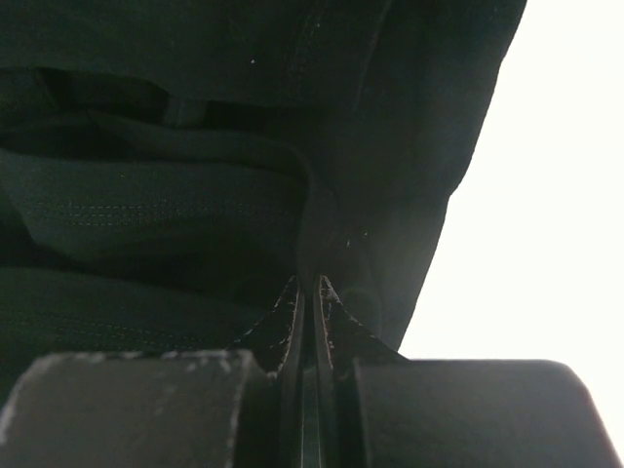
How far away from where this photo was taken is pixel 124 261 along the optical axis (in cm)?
14.3

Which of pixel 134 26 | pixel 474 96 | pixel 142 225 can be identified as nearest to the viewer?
pixel 134 26

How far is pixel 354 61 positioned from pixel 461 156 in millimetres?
47

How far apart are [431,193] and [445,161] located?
0.038 ft

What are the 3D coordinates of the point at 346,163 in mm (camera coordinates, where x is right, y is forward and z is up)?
(10, 123, 25)

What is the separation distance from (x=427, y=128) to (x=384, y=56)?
25 millimetres

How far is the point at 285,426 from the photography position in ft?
0.186

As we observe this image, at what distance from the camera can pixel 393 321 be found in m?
0.156

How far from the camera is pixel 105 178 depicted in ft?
0.409

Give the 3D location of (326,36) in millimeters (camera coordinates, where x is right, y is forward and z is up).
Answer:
(3, 94, 51)

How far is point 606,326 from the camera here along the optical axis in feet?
0.552

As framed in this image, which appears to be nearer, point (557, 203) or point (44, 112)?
point (44, 112)

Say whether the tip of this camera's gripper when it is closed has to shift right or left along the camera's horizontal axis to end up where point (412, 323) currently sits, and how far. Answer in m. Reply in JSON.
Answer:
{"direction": "right", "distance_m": 0.046}

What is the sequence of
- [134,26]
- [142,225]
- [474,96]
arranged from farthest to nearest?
[142,225] → [474,96] → [134,26]

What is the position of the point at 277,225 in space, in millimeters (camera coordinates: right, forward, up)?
(-13, 132, 5)

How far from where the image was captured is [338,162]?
0.123 meters

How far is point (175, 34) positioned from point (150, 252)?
0.260 ft

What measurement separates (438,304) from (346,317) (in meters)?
0.084

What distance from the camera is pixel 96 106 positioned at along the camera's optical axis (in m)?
0.124

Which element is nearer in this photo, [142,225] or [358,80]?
[358,80]

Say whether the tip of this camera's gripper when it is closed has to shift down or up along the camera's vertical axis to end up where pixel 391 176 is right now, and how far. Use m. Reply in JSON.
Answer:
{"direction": "up", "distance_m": 0.038}

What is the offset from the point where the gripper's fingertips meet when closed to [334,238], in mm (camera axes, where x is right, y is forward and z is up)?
(8, -18, 18)

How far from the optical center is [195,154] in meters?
0.125

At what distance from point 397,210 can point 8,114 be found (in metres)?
0.132

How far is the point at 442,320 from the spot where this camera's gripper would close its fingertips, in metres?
0.066

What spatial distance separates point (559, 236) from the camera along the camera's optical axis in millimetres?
151
